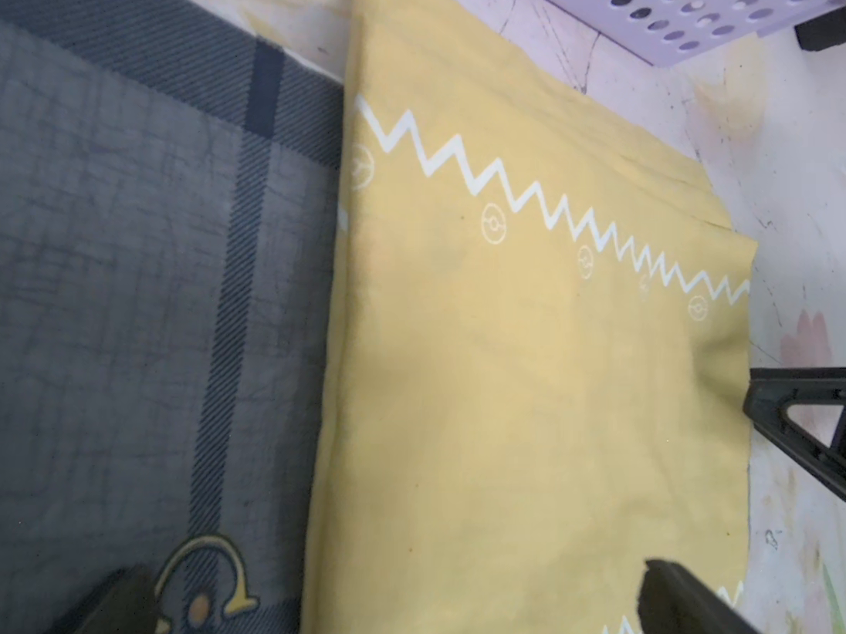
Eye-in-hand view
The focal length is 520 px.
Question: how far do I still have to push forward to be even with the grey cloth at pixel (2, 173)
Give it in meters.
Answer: 0.030 m

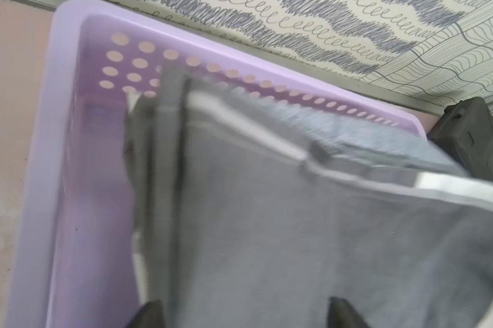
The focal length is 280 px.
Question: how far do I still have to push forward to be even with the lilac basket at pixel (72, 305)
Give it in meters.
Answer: 0.047 m

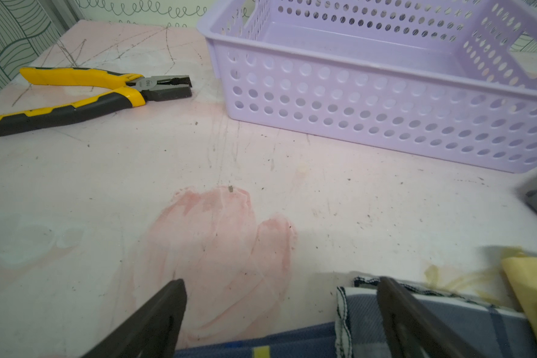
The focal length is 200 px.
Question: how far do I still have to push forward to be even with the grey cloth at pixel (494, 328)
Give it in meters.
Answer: 0.006 m

